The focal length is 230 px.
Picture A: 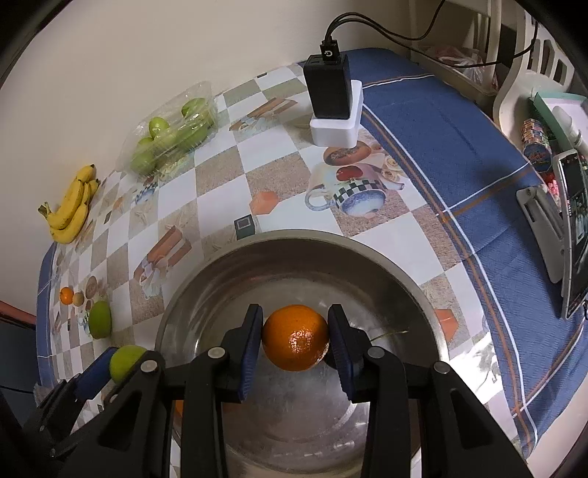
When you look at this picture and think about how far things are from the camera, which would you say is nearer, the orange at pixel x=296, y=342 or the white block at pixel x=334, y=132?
The orange
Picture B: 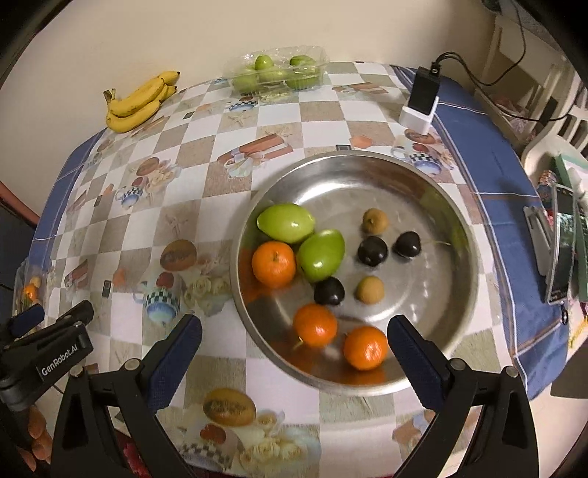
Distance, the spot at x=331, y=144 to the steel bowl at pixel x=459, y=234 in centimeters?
19.4 cm
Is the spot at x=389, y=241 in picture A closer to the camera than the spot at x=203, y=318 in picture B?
Yes
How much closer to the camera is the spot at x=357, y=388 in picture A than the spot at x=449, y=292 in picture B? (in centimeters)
11.8 cm
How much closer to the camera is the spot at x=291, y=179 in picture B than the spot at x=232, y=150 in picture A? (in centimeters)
4.0 cm
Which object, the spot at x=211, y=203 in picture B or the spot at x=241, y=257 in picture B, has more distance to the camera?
The spot at x=211, y=203 in picture B
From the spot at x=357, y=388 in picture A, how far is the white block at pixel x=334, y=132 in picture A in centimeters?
22.4 cm
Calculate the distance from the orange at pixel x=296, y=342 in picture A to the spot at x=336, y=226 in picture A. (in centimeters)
11.8 cm
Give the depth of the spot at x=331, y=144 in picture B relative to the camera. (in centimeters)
27.1 cm
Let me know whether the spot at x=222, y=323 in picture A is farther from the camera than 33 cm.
No
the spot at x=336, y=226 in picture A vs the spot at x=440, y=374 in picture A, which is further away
The spot at x=336, y=226 in picture A
